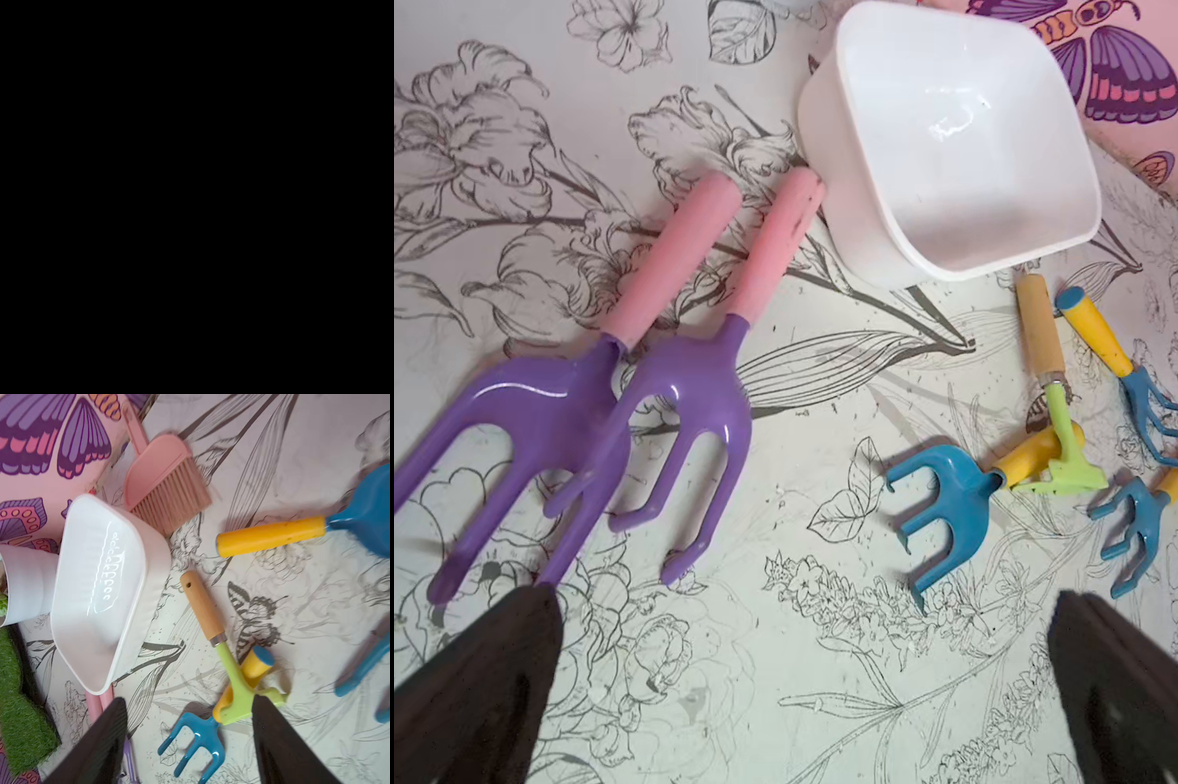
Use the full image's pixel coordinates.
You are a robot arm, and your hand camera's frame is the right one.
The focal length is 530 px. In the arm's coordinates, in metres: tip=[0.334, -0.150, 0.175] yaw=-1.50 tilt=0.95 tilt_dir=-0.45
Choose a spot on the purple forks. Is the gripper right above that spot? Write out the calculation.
Purple forks: at (592, 416)
Where the gripper would land: (582, 555)
Offset right in the picture ~ -0.005 m
Offset up in the picture ~ 0.053 m
Picture right, in the arm's axes = (cos(yaw), sin(yaw)) = (cos(-1.50), sin(-1.50)) = (0.071, -0.997)
Picture up, in the arm's axes = (-sin(yaw), cos(yaw)) = (0.997, 0.071)
Move = offset right * picture right + offset up * picture up = -0.005 * (0.071, -0.997) + 0.053 * (0.997, 0.071) = (0.052, 0.009) m
Goal = tip + move = (0.334, -0.150) + (0.052, 0.009) = (0.386, -0.141) m
Distance to move = sqrt(0.052**2 + 0.009**2) = 0.053 m
Lined up (within 0.02 m)? 0.053 >= 0.02, so no
